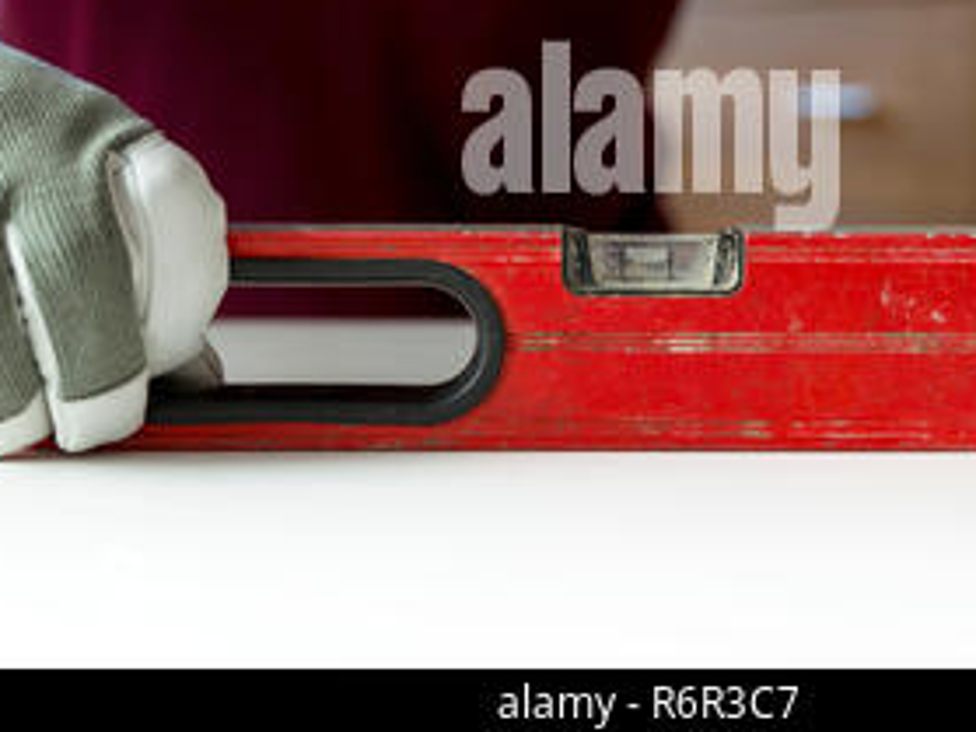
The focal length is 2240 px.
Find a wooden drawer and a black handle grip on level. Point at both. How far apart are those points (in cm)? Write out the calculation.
Wooden drawer: pixel (883, 138), depth ≈ 157.1 cm
Black handle grip on level: pixel (351, 394), depth ≈ 67.4 cm
Offset in the image plane ≈ 26.9 cm
Depth offset = 157.1 - 67.4 = 89.7 cm
Total distance = sqrt(offset in the image plane^2 + depth offset^2) = sqrt(26.9^2 + 89.7^2) = 93.6 cm
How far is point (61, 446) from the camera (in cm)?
64.9
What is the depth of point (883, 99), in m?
1.563
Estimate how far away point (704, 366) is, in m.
0.662
